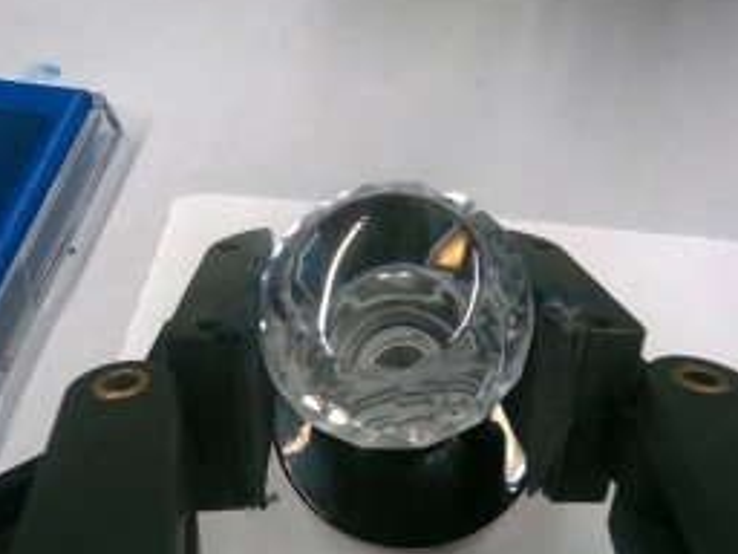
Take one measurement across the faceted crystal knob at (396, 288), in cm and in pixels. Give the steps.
Physical size: about 4.1 cm
Edge pixels: (396, 186), (396, 448)
Size in pixels = 448 - 186 = 262 px
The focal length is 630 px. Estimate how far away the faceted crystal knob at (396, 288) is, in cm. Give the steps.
Depth = focal length * physical size / size in pixels = 630 * 4.1 / 262 = 9.9 cm
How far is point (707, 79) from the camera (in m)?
0.16
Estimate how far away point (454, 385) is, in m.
0.09
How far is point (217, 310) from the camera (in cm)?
8.7
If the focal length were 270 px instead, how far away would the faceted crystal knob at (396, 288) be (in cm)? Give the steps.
Depth = focal length * physical size / size in pixels = 270 * 4.1 / 262 = 4.2 cm
